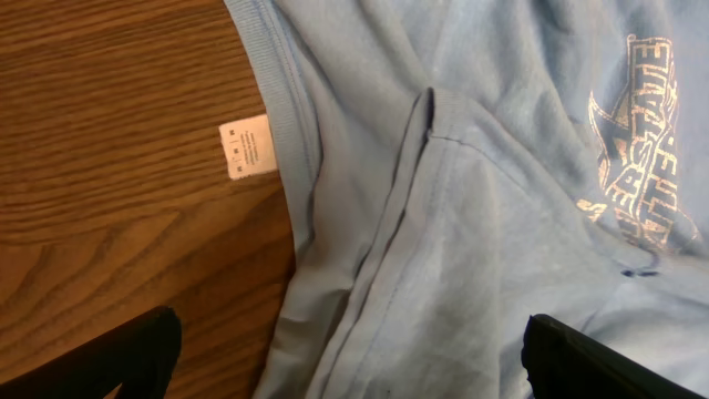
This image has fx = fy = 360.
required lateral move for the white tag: Left
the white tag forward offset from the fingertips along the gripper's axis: 3.5 in
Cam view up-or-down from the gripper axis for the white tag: Up
